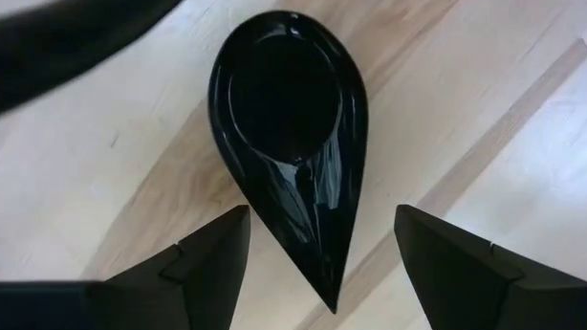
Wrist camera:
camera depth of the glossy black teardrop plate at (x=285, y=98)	10.0 centimeters
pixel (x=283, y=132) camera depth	10.1 centimeters
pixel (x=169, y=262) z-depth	6.5 centimeters
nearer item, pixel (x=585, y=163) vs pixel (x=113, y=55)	pixel (x=113, y=55)
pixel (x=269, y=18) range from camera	9.4 centimeters
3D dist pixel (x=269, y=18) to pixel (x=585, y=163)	14.0 centimeters
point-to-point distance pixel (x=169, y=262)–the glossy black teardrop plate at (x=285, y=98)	5.9 centimeters
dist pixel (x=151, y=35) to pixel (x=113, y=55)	1.4 centimeters
